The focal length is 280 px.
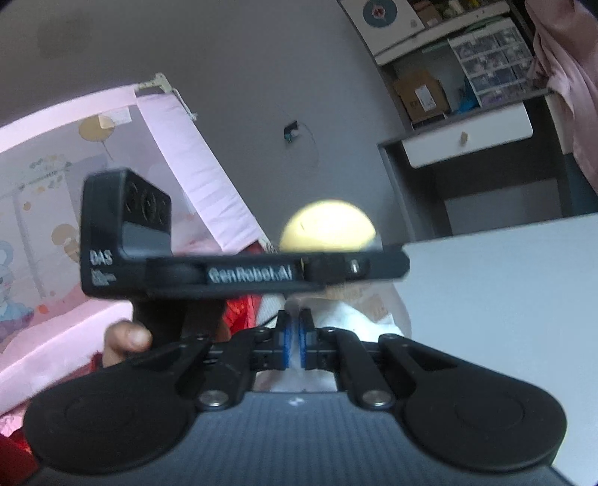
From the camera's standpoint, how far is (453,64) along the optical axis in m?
1.01

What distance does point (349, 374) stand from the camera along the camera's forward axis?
0.06 metres

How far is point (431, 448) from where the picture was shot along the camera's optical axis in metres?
0.04

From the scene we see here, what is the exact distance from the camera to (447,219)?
1.46 metres

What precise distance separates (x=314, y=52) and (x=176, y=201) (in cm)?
163.0

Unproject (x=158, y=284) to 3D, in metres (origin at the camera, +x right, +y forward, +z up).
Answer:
(-0.058, 0.107, -0.014)

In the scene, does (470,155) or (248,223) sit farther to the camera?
(470,155)

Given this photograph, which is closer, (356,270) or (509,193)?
(356,270)

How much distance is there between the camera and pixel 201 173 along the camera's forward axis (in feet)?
2.27

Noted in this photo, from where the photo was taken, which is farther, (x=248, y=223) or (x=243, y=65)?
(x=243, y=65)

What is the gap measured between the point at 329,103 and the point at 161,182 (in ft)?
4.90

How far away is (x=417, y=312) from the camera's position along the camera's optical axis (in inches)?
9.72

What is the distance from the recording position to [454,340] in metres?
0.18

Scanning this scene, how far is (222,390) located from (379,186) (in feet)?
6.08

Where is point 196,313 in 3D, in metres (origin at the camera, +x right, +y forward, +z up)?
(-0.060, 0.158, -0.037)

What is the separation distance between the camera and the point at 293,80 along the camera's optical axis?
71.41 inches

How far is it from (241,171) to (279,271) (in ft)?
9.11
